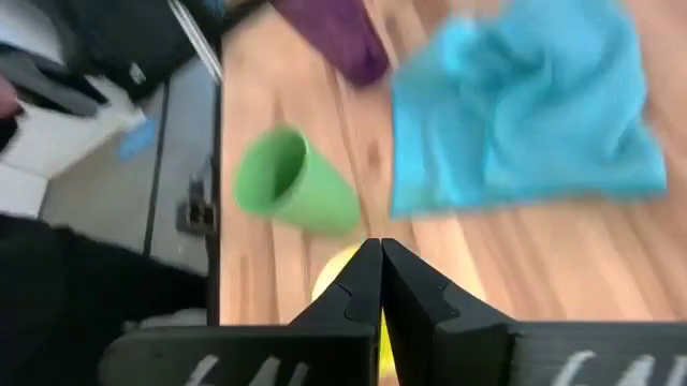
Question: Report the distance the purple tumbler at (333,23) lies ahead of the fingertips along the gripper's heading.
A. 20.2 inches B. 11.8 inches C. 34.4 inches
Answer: B

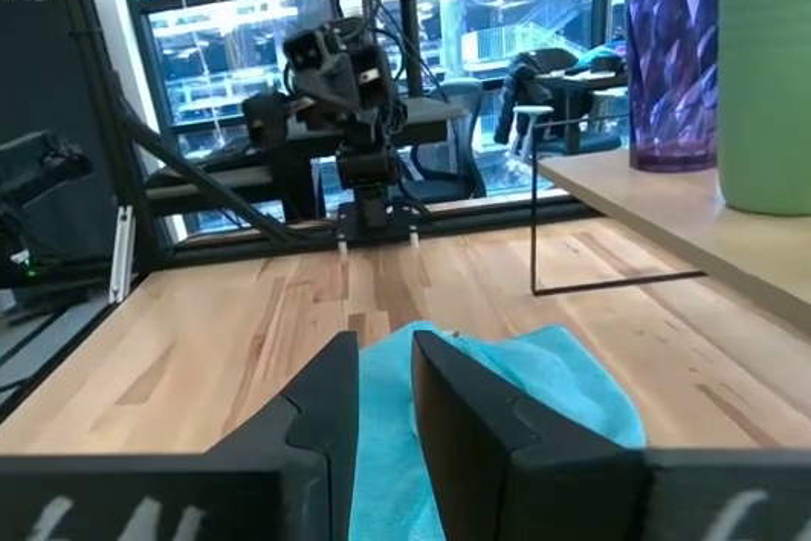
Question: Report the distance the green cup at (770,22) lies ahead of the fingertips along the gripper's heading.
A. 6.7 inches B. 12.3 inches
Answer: A

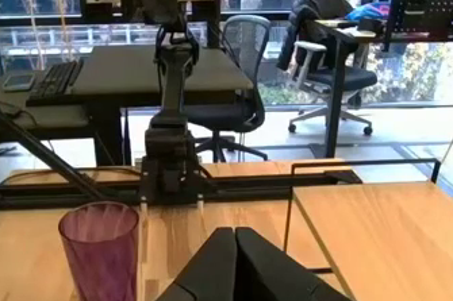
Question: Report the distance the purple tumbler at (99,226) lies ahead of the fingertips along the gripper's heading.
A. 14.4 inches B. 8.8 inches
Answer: A

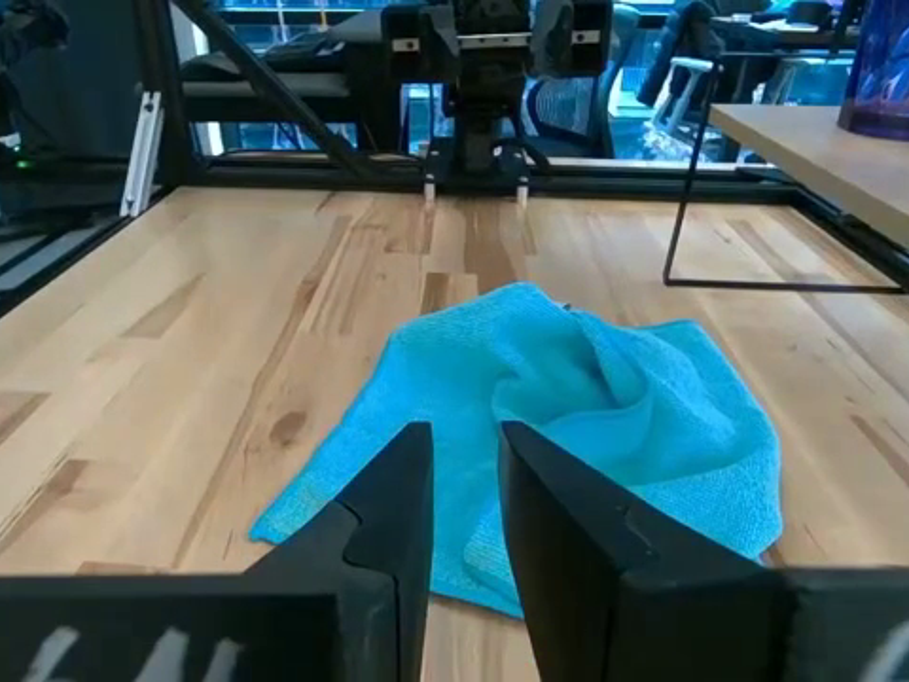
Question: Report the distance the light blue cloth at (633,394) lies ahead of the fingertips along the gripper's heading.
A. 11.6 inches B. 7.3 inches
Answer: B

